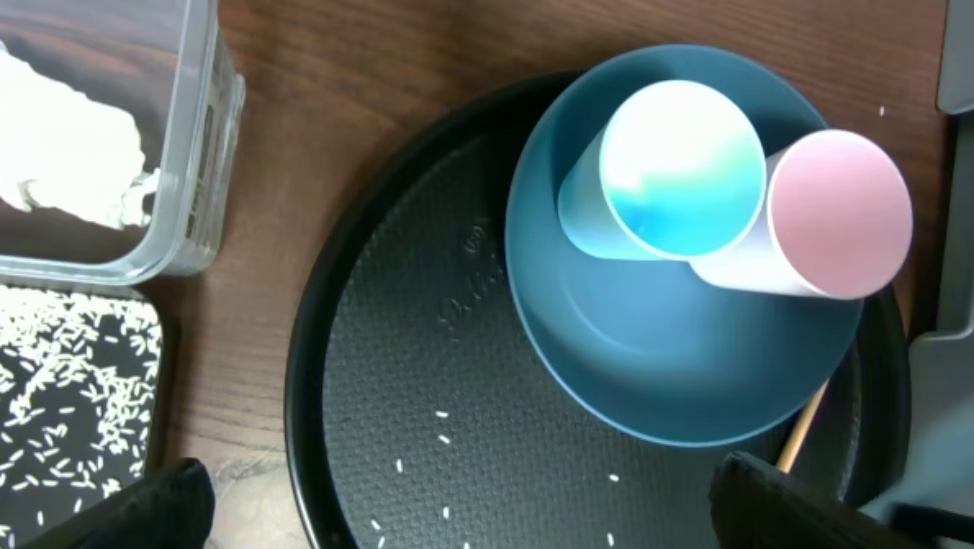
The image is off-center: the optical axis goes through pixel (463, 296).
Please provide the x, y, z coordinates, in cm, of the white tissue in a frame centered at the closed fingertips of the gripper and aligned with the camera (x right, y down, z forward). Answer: (-17.6, -9.6, 13.8)
